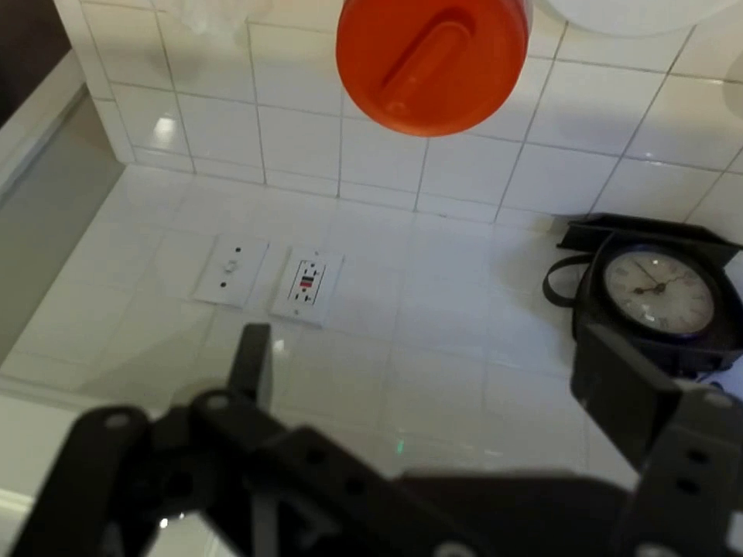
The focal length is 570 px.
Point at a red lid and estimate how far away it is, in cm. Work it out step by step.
Location: (432, 52)
Edges: (338, 68), (521, 68)
Apparent size = 521 - 338 = 183 px
Real size ≈ 11.7 cm
Distance = focal length * real size / apparent size = 570 * 11.7 / 183 = 36.4 cm
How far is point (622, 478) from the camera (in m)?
0.614
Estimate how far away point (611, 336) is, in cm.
14.6
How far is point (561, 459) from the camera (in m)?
0.624
